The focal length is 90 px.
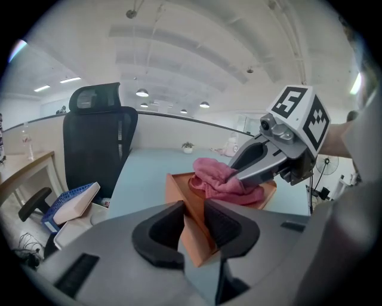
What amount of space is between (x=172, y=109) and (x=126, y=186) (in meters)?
6.239

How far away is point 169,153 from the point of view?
557 millimetres

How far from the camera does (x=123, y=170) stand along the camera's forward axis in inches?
11.23

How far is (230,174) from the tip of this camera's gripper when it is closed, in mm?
71

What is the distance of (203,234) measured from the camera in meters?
0.077

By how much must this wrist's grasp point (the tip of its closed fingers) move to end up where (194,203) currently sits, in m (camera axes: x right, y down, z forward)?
(-0.006, 0.019, 0.012)

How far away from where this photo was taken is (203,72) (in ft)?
9.912

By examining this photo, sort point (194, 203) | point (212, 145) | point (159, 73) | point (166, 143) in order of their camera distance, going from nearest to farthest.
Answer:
point (194, 203)
point (166, 143)
point (212, 145)
point (159, 73)

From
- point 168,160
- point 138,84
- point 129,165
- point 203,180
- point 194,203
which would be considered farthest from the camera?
point 138,84

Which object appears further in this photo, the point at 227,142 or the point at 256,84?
the point at 256,84

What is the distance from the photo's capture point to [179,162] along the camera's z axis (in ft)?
1.484

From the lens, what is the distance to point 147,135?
23.14 inches

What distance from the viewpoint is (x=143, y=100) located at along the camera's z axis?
4.607 metres

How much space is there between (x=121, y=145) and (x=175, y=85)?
4.929 meters

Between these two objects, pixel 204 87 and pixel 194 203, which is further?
pixel 204 87

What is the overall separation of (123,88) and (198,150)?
19.053ft

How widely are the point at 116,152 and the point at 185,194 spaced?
1.518 feet

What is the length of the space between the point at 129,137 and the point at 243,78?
477.1cm

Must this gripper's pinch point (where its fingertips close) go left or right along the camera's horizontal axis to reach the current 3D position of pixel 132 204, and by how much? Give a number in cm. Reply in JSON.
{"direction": "left", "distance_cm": 14.6}

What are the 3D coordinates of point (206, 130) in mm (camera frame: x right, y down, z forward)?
(124, -218, 803)

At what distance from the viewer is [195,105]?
17.410 feet

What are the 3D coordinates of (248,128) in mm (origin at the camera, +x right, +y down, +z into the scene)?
(3202, -1462, 4571)

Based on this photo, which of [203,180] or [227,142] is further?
[227,142]

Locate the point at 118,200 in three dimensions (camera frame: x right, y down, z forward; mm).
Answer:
(-177, 111, 165)

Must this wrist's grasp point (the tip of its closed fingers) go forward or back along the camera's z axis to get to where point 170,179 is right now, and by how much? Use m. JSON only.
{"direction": "forward", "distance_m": 0.037}

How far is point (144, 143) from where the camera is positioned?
0.592 m

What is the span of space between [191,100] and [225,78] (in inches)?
94.33
